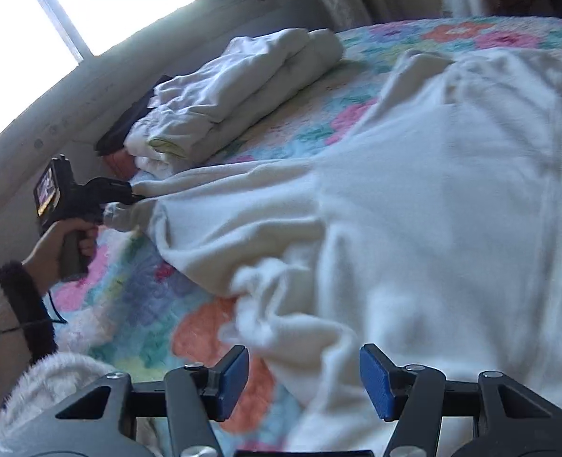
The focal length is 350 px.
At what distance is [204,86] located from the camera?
0.657 m

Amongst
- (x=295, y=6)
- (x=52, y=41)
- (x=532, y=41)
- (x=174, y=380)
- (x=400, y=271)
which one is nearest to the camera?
(x=174, y=380)

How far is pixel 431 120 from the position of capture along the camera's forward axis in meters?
0.378

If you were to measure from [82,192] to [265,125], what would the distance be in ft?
1.126

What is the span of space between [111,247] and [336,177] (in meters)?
0.431

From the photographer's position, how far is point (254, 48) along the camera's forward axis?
2.269 feet

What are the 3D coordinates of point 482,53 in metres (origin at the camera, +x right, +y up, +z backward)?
(0.329, 0.310, -0.475)

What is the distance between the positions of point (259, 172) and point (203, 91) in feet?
0.928

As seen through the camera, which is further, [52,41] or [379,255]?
[52,41]

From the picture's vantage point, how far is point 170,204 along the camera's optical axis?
50.0cm

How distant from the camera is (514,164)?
0.278 meters

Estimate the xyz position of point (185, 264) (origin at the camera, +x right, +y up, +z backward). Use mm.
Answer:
(-102, -36, -366)

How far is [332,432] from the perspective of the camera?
181 millimetres

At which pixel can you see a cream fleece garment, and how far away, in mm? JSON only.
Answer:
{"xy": [472, 210], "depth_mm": 267}

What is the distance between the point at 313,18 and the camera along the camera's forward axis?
1.364 m

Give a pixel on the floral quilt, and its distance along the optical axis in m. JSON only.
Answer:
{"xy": [131, 305], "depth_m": 0.433}

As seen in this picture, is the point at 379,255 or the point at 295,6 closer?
the point at 379,255

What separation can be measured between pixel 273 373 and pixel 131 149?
64.1 centimetres

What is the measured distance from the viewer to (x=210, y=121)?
0.603 m
